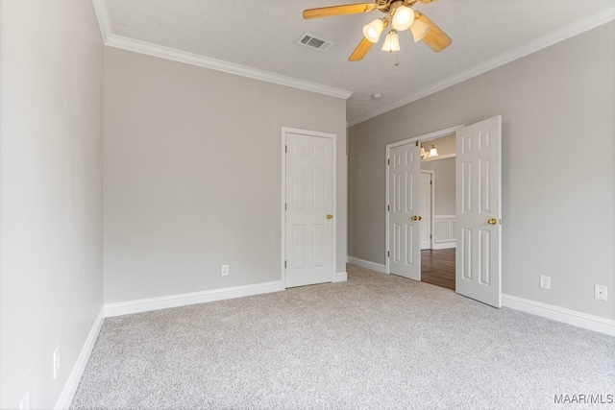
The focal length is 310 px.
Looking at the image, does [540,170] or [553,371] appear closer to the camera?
[553,371]

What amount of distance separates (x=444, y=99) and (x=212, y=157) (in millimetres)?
3053

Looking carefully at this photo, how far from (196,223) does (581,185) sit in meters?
3.73

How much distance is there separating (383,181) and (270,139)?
2.11 meters

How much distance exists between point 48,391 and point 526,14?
405cm

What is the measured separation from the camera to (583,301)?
8.92 feet

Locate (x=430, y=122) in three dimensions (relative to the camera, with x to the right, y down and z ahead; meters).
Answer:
(1.69, -1.14, 4.25)

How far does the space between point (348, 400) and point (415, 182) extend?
344 cm

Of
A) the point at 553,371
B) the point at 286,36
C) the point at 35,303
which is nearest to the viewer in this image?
the point at 35,303

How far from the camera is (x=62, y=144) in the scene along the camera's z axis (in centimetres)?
159

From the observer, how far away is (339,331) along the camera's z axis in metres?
2.59

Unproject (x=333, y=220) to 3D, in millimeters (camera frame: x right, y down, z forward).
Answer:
(374, 218, 4355)

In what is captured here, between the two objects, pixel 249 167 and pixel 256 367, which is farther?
pixel 249 167

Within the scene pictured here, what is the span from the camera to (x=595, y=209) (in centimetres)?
265

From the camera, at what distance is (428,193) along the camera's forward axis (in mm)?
8156

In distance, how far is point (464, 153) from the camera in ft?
12.0

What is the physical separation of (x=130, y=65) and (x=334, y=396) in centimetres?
341

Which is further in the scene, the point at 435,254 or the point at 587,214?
the point at 435,254

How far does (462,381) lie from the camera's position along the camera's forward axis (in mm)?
1846

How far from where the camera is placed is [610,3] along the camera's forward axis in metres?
2.47

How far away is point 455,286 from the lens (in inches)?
161

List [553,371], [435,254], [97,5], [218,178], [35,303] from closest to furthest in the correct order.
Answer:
[35,303], [553,371], [97,5], [218,178], [435,254]

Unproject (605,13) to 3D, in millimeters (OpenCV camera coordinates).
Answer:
(2478, -1588, 2553)
